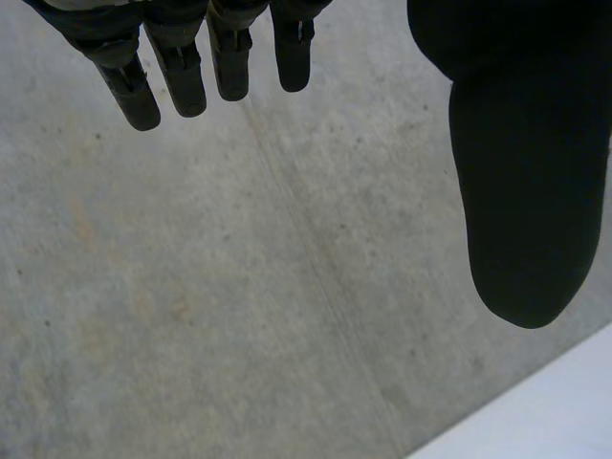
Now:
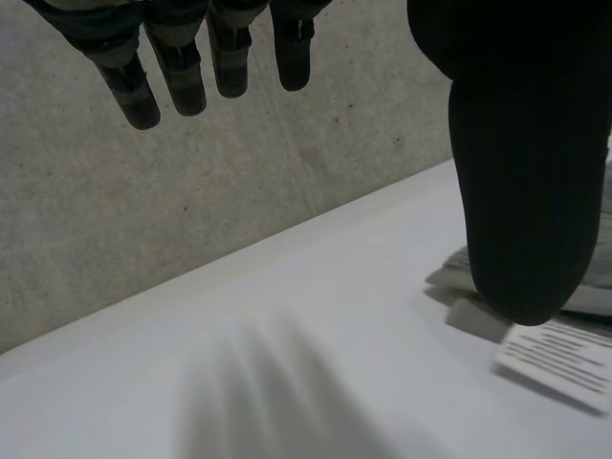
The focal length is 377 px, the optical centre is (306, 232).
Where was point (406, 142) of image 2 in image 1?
[485, 363]
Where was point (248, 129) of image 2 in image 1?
[330, 377]
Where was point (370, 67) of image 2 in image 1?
[438, 296]
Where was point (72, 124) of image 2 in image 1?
[175, 398]
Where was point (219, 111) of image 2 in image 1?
[303, 364]
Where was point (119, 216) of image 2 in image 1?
out of view
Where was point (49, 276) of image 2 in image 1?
out of view
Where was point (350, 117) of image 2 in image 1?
[426, 347]
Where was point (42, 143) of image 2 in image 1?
[149, 420]
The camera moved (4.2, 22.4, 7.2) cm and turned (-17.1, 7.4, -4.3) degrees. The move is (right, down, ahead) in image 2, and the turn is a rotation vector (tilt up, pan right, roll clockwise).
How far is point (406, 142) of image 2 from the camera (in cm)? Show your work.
In image 1: (485, 363)
Lens distortion: small
Without the rotation = (485, 363) rotated by (17.1, -7.4, 4.3) degrees = (415, 252)
Parallax in y = 252 - 142 = 110 px
Pixels from centre = 252 - 232 = 20 px
Depth = (focal length * move down - pixels from centre * move ahead) / parallax = (377 * 22.4 - 20 * 7.2) / 110 = (8444.8 - 144) / 110 = 8300.8 / 110 = 75.5 cm
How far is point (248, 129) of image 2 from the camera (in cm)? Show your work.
In image 1: (330, 377)
Lens distortion: small
Without the rotation = (330, 377) rotated by (17.1, -7.4, 4.3) degrees = (275, 258)
Parallax in y = 258 - 129 = 129 px
Pixels from centre = 258 - 232 = 26 px
Depth = (focal length * move down - pixels from centre * move ahead) / parallax = (377 * 22.4 - 26 * 7.2) / 129 = (8444.8 - 187.2) / 129 = 8257.6 / 129 = 64.0 cm
